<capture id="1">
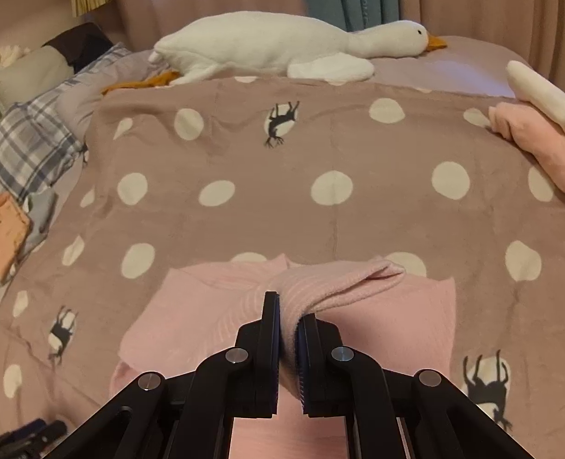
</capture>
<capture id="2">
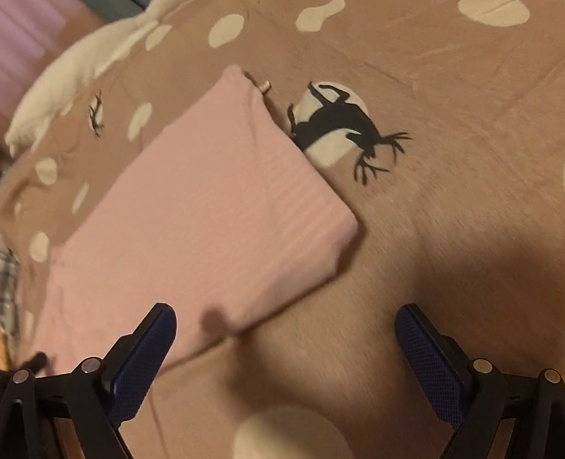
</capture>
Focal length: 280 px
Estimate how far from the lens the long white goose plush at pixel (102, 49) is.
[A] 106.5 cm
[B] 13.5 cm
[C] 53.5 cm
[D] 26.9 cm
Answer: C
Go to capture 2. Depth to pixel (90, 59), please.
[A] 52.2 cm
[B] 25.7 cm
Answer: A
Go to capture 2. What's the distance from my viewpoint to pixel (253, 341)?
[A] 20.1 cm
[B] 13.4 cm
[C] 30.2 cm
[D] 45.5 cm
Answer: B
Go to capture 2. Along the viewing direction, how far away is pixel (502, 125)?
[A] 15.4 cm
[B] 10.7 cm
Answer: B
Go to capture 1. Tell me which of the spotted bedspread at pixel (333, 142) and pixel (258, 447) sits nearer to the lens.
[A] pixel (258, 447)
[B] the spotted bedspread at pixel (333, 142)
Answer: A
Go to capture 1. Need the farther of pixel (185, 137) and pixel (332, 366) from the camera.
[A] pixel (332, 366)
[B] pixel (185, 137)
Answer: B
